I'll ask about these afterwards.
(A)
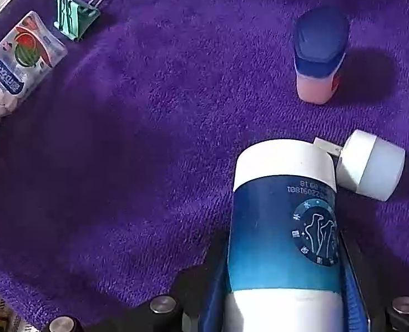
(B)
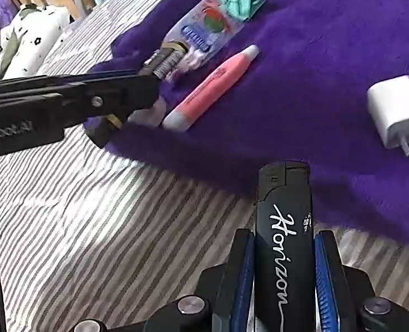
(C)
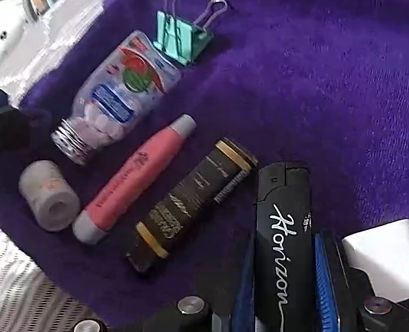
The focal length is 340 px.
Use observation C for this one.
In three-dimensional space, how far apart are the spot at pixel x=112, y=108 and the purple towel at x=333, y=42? about 0.132 meters
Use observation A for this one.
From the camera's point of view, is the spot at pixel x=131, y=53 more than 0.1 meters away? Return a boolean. true
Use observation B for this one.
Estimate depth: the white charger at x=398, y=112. about 0.149 meters
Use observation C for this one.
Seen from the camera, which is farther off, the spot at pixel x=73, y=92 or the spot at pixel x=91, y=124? the spot at pixel x=73, y=92
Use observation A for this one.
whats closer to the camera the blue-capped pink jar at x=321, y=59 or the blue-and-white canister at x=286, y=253 the blue-and-white canister
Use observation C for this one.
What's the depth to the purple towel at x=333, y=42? about 0.179 meters
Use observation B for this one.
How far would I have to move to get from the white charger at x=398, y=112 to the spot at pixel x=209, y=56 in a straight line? about 0.155 meters
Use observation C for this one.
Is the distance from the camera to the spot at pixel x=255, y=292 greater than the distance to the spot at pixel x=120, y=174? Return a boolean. false
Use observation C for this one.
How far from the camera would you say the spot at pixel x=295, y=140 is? about 0.160 meters
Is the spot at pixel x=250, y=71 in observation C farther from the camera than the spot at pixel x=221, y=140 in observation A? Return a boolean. true
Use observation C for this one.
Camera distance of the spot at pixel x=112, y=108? about 0.185 meters
